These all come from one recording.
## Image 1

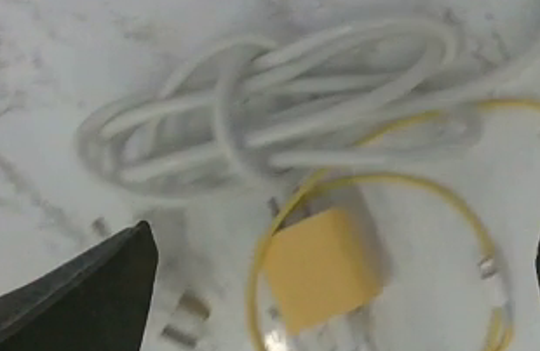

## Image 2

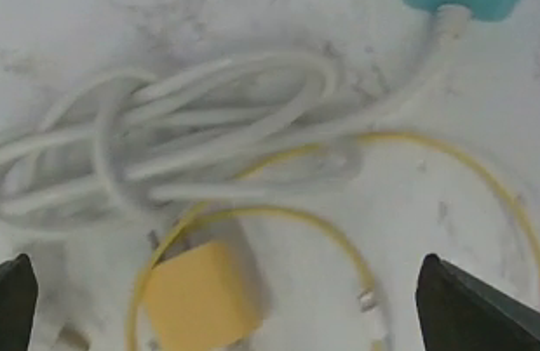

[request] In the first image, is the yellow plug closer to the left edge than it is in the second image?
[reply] no
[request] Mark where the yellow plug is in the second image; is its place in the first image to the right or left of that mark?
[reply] right
